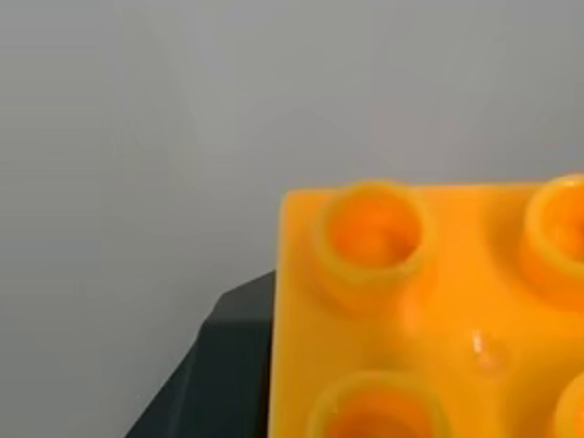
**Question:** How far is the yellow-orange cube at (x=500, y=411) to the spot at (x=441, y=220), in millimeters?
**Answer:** about 18 millimeters

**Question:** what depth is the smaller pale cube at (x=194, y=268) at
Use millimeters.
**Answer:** no smaller pale cube visible

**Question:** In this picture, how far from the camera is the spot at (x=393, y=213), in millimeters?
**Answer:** about 70 millimeters

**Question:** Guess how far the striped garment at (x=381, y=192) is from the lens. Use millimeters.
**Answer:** no striped garment visible

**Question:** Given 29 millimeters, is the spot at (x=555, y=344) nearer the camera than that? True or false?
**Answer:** false

